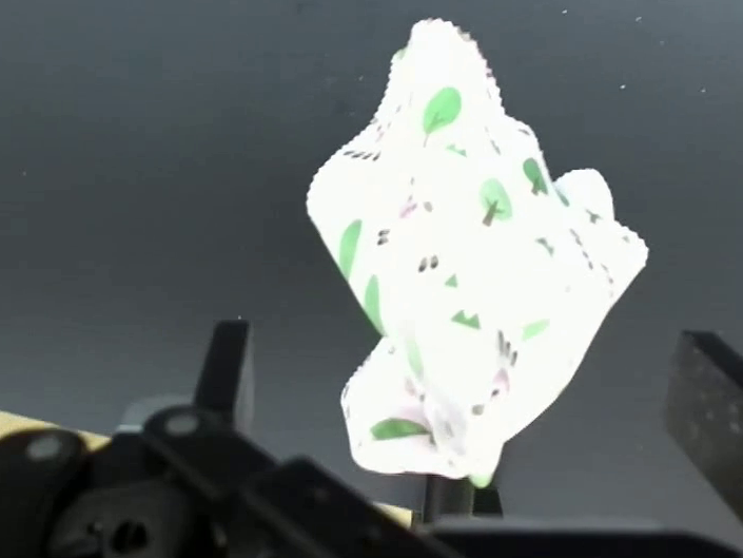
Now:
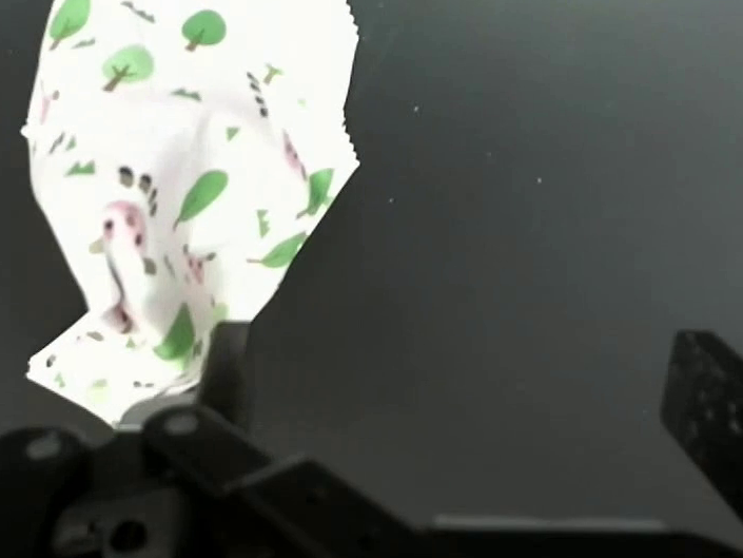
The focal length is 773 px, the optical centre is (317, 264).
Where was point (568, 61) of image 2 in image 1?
out of view
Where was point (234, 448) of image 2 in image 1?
on the gripper
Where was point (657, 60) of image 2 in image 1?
out of view
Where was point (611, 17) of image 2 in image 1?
out of view
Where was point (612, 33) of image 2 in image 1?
out of view
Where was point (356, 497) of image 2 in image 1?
on the gripper
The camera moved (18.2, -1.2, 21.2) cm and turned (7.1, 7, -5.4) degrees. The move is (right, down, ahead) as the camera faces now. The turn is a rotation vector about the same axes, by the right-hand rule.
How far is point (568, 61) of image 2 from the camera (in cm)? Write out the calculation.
Same point in image 1: out of view, so can't triangulate
Estimated depth: about 25.3 cm
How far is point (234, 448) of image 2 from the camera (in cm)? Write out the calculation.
Same point in image 1: it moves with the camera, so can't triangulate
Estimated depth: about 10.9 cm
